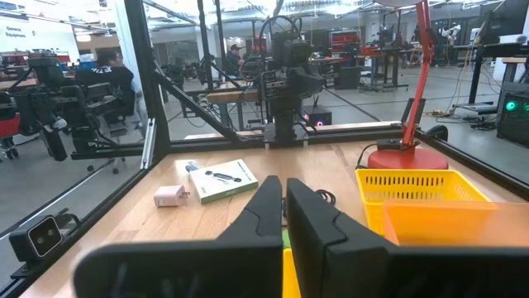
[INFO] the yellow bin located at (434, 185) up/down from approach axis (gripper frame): 5.9 in down.
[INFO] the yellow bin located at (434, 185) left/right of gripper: Right.
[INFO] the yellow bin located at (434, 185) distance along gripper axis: 11.1 in.
